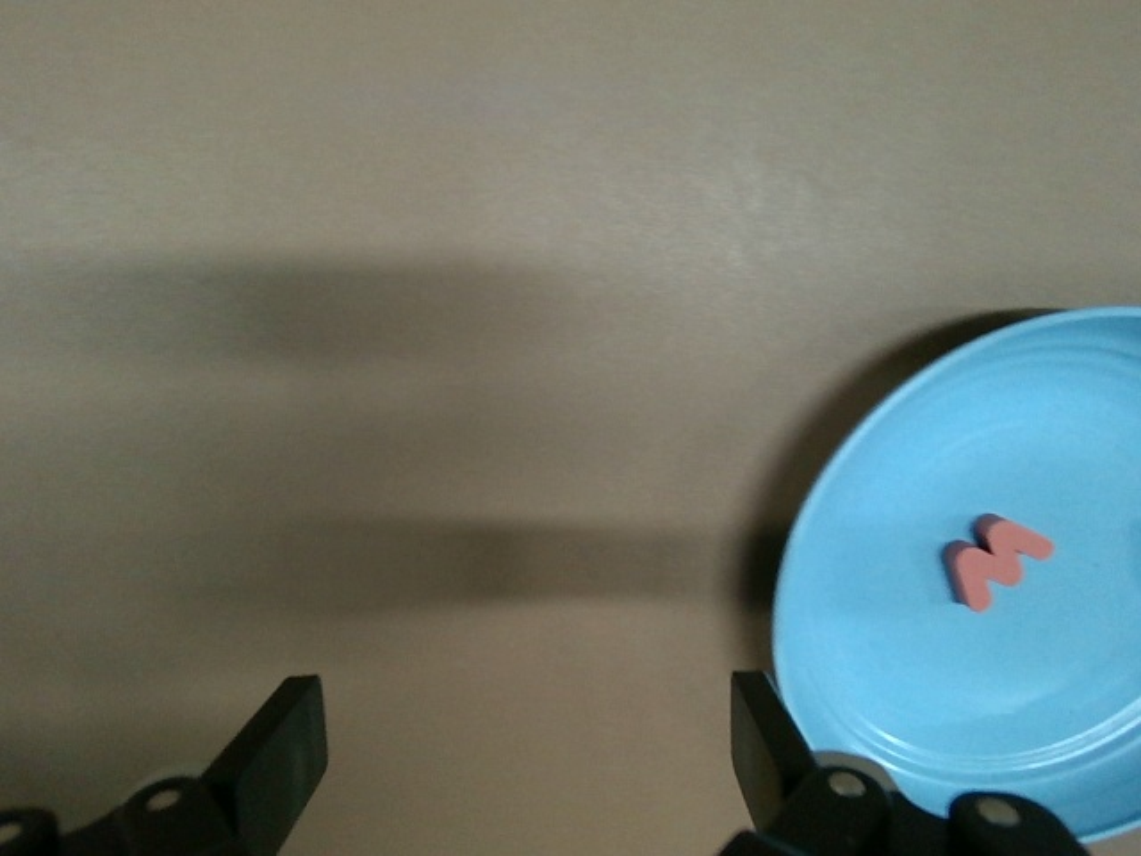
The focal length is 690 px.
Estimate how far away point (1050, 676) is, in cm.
25.8
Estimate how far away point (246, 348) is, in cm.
22.1
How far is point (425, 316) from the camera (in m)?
0.22
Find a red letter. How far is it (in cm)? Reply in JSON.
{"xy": [995, 560], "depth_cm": 23.8}
